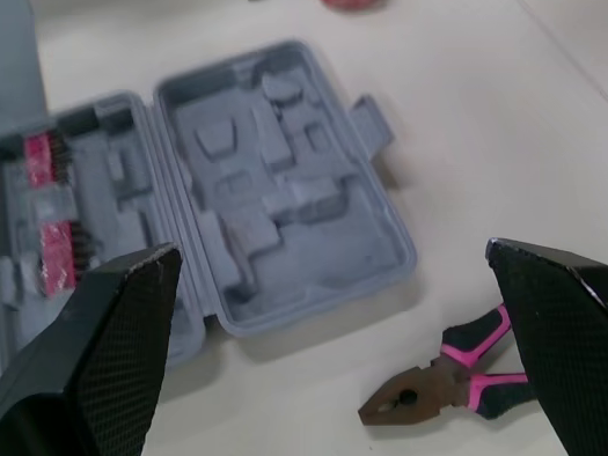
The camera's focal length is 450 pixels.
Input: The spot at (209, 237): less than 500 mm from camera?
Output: Yes.
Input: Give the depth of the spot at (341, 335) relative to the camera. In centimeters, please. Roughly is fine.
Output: Roughly 26 cm.
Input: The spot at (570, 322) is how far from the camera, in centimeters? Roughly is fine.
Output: Roughly 7 cm.
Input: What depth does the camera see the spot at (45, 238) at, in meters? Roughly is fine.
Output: Roughly 0.28 m.
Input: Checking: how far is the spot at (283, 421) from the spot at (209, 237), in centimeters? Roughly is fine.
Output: Roughly 11 cm.
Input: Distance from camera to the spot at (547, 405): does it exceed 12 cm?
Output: No.
